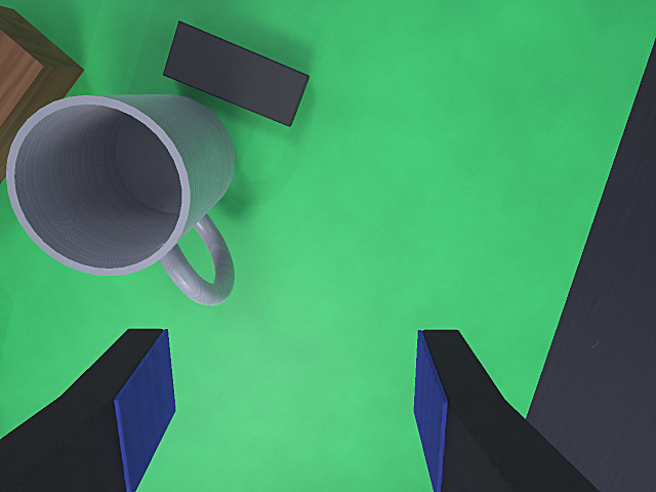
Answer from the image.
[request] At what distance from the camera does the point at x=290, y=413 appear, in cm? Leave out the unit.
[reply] 33.2
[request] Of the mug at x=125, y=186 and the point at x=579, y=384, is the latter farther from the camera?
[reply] Yes
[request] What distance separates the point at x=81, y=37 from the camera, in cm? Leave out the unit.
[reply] 26.7
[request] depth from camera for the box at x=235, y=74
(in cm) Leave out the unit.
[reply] 25.3
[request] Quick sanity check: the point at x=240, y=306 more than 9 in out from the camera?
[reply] Yes
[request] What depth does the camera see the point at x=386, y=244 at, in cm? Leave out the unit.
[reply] 30.0
